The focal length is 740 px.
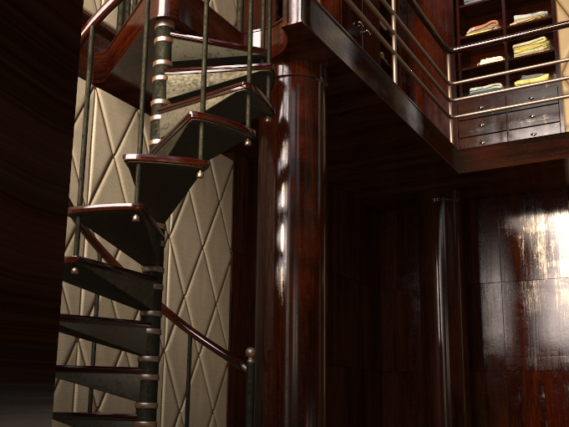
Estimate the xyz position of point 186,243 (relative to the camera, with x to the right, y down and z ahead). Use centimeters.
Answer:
(-52, 16, 391)

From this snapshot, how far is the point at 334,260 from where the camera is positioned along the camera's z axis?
195 inches

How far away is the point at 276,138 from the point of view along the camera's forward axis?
325 centimetres

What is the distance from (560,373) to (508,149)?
4.92 feet

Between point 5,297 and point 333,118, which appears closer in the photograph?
point 5,297

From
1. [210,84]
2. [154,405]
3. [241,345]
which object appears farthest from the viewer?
[241,345]

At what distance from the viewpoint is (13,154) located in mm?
1385

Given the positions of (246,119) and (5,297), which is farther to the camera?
(246,119)

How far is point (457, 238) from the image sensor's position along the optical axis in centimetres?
511

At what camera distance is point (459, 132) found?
5.78 meters

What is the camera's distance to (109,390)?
2616 millimetres

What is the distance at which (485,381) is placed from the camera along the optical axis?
5.09m

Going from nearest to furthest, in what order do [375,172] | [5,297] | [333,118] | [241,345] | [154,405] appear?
[5,297] → [154,405] → [333,118] → [241,345] → [375,172]

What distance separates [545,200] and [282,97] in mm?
2656

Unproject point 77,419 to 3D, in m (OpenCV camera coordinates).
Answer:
(-0.77, 0.77, 2.70)

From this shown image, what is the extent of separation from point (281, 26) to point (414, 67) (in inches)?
128

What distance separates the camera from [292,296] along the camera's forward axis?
3.05m

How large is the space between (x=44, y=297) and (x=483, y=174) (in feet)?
12.7

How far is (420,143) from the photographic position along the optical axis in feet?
14.2

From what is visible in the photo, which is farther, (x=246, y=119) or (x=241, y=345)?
(x=241, y=345)

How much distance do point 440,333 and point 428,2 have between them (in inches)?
110

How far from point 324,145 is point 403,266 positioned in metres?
2.47

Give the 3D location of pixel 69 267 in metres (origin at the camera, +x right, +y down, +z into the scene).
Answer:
(-0.72, 0.18, 2.43)
